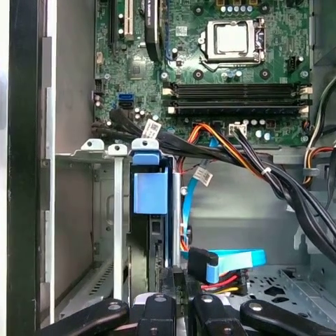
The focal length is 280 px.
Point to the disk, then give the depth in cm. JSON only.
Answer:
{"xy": [150, 238], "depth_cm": 18.1}

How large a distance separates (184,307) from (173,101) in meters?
0.226

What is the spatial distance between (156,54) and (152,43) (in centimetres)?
1.9

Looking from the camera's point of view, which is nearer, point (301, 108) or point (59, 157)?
point (59, 157)

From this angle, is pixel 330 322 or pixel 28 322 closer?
pixel 28 322

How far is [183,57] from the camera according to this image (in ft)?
1.043

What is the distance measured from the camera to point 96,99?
1.021ft

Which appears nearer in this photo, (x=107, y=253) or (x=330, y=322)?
(x=330, y=322)

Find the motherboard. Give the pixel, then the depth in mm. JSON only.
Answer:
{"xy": [217, 63], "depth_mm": 316}

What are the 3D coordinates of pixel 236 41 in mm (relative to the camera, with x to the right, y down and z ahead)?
(76, -142, 312)

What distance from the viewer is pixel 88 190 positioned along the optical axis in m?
0.311

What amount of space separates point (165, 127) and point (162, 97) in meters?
0.035

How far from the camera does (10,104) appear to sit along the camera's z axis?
0.536 feet

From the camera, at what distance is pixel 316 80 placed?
322mm

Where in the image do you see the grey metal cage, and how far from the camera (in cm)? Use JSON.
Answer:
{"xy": [88, 210], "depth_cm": 31.2}

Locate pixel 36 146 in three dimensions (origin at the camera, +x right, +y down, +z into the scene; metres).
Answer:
(-0.079, -0.013, 0.163)

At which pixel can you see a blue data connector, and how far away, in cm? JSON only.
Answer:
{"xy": [229, 262], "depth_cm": 14.6}

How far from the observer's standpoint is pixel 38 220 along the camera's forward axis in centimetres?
16.5

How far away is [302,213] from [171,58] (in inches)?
8.37

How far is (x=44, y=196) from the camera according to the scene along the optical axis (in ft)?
0.548

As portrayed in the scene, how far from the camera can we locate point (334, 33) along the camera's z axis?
281 mm
